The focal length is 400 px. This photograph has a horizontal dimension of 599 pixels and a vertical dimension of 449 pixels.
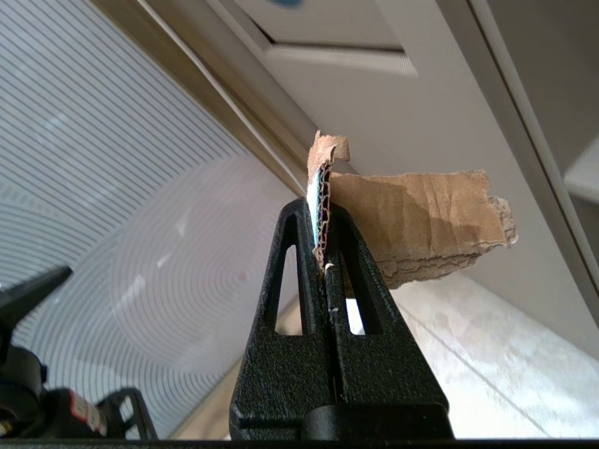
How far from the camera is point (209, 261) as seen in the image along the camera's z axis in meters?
0.790

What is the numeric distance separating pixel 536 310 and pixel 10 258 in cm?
81.9

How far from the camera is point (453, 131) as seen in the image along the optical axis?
329 mm

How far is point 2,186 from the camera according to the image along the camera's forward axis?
1.955ft

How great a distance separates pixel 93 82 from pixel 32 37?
0.091 metres

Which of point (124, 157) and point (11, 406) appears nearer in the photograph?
point (11, 406)

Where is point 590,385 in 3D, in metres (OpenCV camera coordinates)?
(0.412, 0.228, 0.591)

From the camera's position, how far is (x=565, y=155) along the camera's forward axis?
301mm

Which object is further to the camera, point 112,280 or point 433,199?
point 112,280

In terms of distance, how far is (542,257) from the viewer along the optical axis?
41.5 cm

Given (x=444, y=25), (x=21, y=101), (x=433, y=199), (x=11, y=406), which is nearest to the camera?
(x=433, y=199)

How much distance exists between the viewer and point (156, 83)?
0.625m

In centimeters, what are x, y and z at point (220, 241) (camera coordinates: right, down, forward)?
(-15.1, 3.2, 78.2)

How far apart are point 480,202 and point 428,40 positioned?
0.150 meters

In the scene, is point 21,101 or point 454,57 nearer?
point 454,57

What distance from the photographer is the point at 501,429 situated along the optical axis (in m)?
0.628

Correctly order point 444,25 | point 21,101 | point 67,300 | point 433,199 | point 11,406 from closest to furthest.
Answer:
point 433,199, point 444,25, point 11,406, point 21,101, point 67,300

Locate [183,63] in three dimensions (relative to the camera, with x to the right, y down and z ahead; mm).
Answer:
(-174, -244, 610)

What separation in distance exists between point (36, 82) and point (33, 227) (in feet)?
0.744

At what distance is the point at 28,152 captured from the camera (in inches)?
23.32

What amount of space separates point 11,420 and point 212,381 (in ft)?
1.949

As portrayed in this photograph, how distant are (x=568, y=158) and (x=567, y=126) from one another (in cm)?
2.5

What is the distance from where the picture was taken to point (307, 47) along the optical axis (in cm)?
43.1
